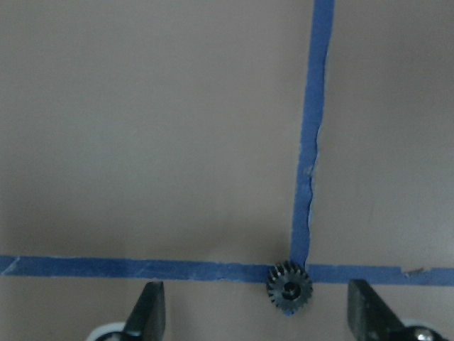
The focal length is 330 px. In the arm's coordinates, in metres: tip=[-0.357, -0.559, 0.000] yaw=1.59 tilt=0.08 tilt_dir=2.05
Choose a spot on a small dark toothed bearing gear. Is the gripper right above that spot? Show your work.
Small dark toothed bearing gear: at (289, 284)
Spot straight below the gripper: (252, 283)
Gap right in the image ≈ 0.018 m
Gap up in the image ≈ 0.001 m
Image right, in the arm's axes = (cos(yaw), sin(yaw)) = (cos(1.59), sin(1.59)) = (-0.019, 1.000)
Image up, in the arm's axes = (-sin(yaw), cos(yaw)) = (-1.000, -0.019)
Move = gap right × image right + gap up × image up = 0.018 × (-0.019, 1.000) + 0.001 × (-1.000, -0.019) = (-0.001, 0.018) m
Goal = tip + move = (-0.357, -0.559) + (-0.001, 0.018) = (-0.358, -0.541) m
Length of the move = √((-0.001)² + 0.018²) = 0.018 m
Lined up (within 0.02 m)? 0.018 < 0.02, so yes
